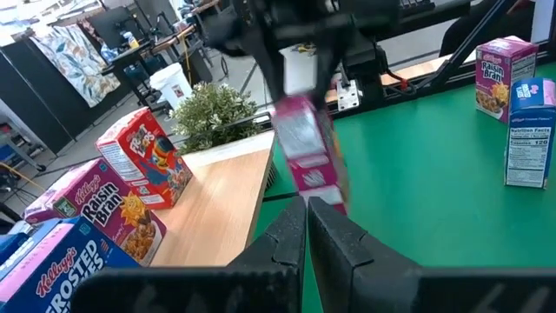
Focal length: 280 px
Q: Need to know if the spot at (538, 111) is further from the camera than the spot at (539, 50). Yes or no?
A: no
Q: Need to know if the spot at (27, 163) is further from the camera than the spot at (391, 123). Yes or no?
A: yes
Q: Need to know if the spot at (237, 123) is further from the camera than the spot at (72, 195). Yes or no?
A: yes
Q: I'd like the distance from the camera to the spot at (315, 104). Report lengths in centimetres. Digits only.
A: 26.4
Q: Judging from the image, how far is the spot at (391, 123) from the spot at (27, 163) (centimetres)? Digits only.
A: 458.0
